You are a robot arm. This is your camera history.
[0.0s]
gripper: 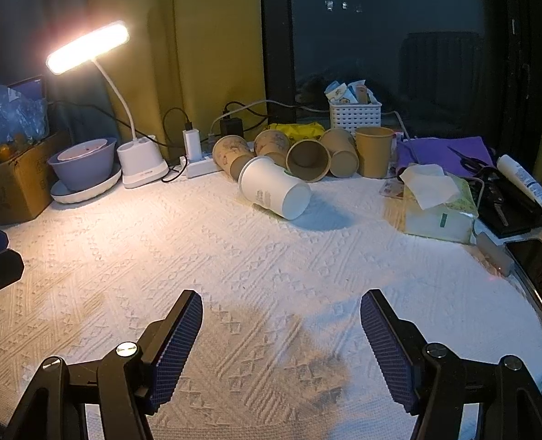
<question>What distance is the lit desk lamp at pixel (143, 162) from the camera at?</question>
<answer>Roughly 55.1 cm.</answer>
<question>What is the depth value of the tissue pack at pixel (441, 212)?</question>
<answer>Roughly 28.2 cm.</answer>
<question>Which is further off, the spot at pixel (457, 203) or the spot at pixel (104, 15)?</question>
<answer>The spot at pixel (104, 15).</answer>
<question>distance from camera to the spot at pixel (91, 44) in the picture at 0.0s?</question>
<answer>Roughly 32.1 cm.</answer>
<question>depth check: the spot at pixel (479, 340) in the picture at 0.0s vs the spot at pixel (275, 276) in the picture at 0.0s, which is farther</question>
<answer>The spot at pixel (275, 276) in the picture at 0.0s.</answer>
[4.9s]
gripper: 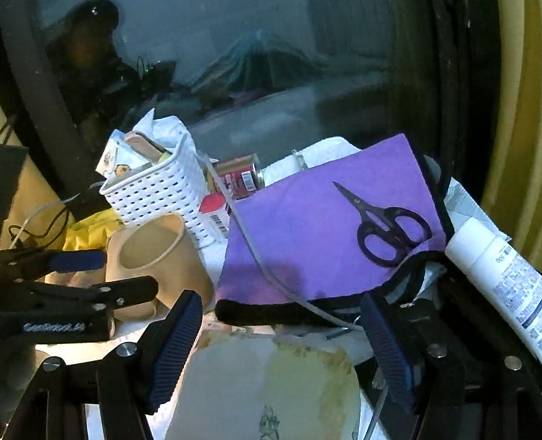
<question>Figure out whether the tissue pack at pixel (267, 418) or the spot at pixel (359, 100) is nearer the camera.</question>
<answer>The tissue pack at pixel (267, 418).</answer>
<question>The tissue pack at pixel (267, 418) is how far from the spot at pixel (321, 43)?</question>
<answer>Roughly 56.6 cm.</answer>
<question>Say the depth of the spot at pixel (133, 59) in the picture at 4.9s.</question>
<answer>Roughly 33.5 cm.</answer>
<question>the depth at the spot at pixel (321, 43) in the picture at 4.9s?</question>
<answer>Roughly 46.2 cm.</answer>
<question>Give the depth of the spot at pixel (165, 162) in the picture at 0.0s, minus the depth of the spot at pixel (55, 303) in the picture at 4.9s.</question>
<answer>47.4 cm.</answer>
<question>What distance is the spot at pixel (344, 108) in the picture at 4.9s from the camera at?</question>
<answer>Roughly 55.4 cm.</answer>
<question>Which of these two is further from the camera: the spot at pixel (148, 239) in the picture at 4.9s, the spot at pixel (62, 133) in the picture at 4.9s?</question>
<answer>The spot at pixel (62, 133) in the picture at 4.9s.</answer>
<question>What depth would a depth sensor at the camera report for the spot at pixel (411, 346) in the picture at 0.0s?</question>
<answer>Roughly 7.4 cm.</answer>
